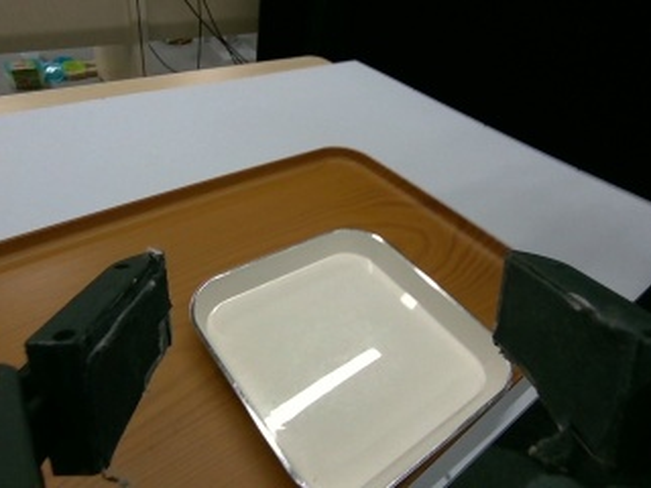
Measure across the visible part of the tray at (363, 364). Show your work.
True size ≈ 15.5 cm
Opposite edges: (290, 248), (423, 458)
Size in the image = √((423 - 290)² + (458 - 248)²) = 249 px
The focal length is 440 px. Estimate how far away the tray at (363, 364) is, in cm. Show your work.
Distance from the camera = focal length × true size / size in the image = 440 × 15.5 / 249 = 27.4 cm
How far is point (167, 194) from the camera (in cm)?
35.6
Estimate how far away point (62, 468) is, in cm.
6.9
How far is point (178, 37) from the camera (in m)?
1.68
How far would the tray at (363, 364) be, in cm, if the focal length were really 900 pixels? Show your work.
Distance from the camera = focal length × true size / size in the image = 900 × 15.5 / 249 = 56.0 cm
